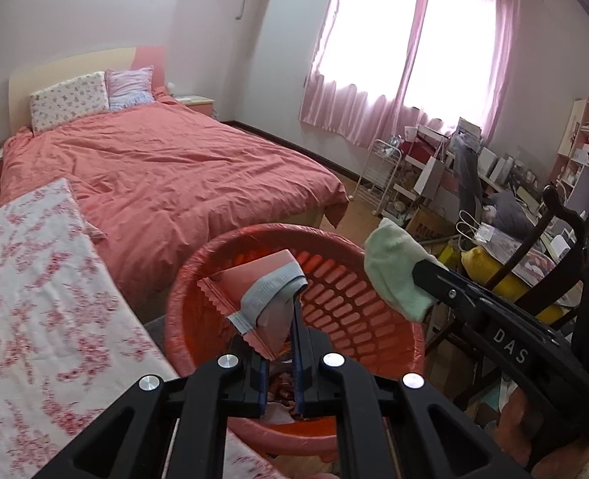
- Along the viewing direction, how far away is the red basket at (x=366, y=309)?
- About 35 centimeters.
- Along the viewing direction, how far away is pixel (x=331, y=29)?
- About 186 centimeters.
- Along the viewing direction, how far away is pixel (x=128, y=56)?
- About 144 centimeters.
- Along the viewing direction, how far away is pixel (x=166, y=47)?
- About 174 centimeters.
